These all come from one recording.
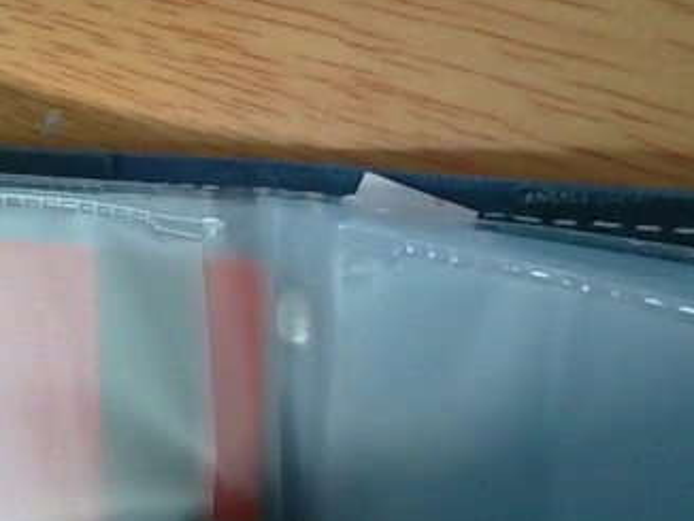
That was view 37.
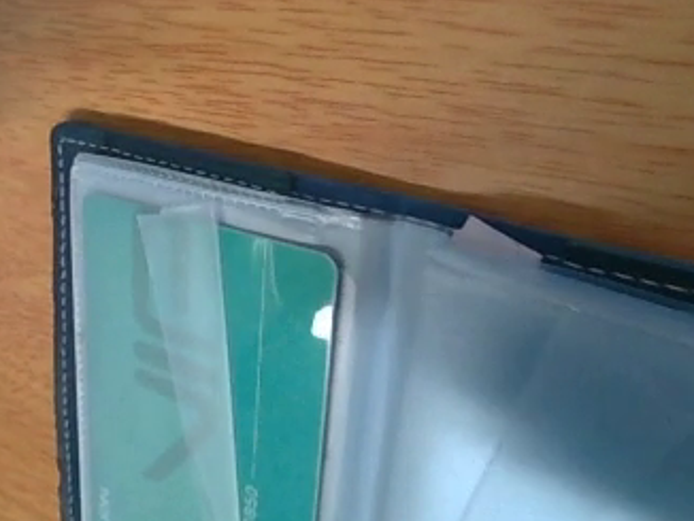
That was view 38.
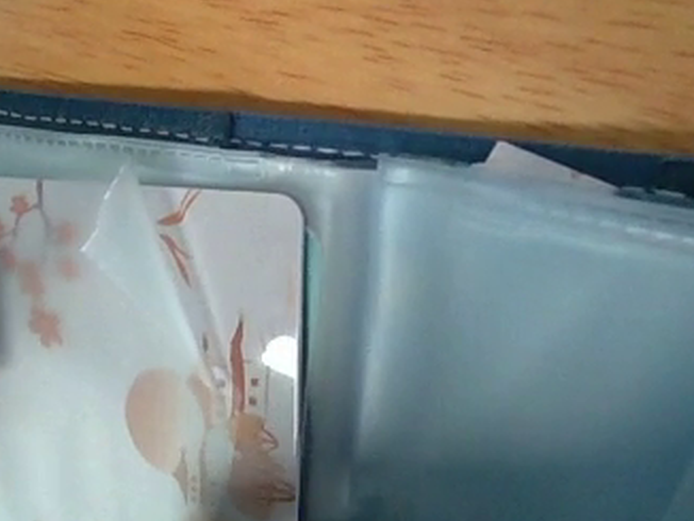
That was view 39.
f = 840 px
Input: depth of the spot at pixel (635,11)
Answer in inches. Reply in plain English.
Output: 3.0 inches, roughly.
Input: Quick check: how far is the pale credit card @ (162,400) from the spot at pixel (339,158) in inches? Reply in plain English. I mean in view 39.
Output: Estimated: 1.5 inches.
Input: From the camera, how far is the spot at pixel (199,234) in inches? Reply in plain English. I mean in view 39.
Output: That's 3.6 inches.
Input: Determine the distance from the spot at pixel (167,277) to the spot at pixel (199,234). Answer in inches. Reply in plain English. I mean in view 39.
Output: Somewhere around 0.3 inches.
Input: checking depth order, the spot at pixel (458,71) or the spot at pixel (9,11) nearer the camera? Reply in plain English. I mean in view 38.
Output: Should be the spot at pixel (458,71).
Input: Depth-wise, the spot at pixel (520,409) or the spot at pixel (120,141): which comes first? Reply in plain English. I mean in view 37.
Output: Looks like the spot at pixel (520,409).
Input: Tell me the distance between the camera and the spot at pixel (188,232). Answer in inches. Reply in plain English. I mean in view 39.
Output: Approximately 3.7 inches.
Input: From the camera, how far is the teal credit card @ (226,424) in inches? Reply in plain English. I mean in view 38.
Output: Roughly 5.7 inches from the viewpoint.
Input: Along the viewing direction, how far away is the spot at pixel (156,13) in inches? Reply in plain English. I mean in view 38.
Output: I'd estimate 5.6 inches.
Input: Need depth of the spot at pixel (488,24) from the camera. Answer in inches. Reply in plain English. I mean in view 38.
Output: It's roughly 4.5 inches from the lens.
